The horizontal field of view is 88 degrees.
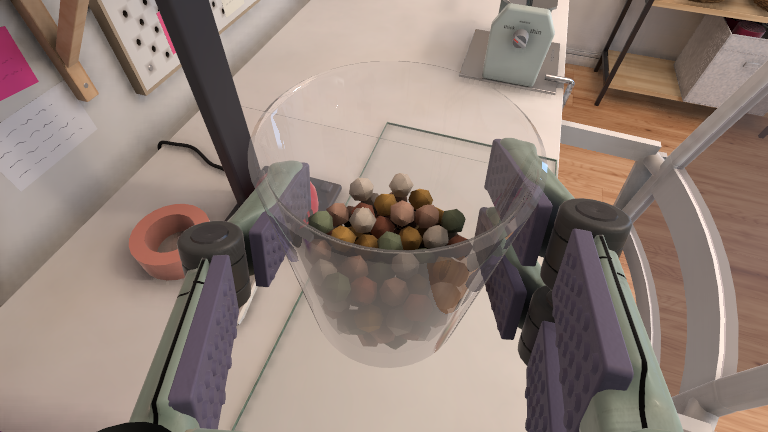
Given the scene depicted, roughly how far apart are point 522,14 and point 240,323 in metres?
0.65

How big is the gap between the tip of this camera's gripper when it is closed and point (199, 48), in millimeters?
344

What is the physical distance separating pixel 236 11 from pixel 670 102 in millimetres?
2157

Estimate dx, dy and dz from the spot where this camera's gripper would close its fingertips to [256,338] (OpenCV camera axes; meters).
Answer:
(-0.149, 0.141, 0.324)

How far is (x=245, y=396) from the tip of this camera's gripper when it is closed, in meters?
0.37

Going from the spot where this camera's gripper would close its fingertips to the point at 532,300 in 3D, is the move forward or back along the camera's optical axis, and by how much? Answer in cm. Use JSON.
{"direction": "back", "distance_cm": 2.9}

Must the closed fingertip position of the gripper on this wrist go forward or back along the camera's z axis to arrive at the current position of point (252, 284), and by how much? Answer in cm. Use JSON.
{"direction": "forward", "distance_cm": 35.9}

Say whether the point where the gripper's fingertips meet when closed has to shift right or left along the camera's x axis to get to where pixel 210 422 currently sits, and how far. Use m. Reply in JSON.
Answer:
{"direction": "left", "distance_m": 0.032}

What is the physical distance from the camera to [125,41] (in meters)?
0.56

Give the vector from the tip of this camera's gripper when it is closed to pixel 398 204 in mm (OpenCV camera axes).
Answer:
(1, -3, -2)

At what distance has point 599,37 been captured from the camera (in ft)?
6.88

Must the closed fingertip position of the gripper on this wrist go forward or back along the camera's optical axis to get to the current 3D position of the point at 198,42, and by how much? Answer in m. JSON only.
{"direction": "forward", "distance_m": 0.245}

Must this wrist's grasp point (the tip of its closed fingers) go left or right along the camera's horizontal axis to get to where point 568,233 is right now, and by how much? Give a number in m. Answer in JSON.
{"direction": "right", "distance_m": 0.037}

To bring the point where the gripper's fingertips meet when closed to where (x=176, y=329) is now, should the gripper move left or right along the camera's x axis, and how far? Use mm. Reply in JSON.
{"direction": "left", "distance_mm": 40}

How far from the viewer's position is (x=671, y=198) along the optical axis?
0.72 meters

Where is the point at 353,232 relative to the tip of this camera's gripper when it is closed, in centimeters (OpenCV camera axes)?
(-1.4, 0.7, 0.2)

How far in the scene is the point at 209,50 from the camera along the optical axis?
0.39m

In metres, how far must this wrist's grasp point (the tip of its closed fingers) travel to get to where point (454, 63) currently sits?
0.78

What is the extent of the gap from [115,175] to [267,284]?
65.5 centimetres

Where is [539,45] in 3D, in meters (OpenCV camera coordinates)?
(0.276, -0.303, 0.706)
